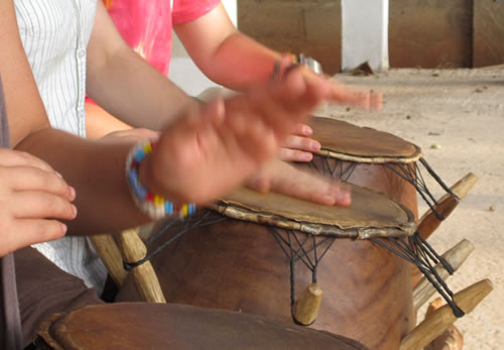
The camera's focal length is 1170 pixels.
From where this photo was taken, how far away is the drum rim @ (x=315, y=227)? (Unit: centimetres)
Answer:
131.7 centimetres
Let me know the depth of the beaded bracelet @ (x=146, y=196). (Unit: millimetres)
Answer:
1078 millimetres
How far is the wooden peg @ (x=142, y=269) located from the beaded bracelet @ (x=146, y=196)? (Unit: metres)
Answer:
0.288 metres
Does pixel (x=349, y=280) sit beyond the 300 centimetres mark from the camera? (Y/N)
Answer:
N
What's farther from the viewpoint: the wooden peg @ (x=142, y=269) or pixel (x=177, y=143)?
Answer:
the wooden peg @ (x=142, y=269)
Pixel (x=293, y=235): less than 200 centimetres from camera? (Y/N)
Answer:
Y
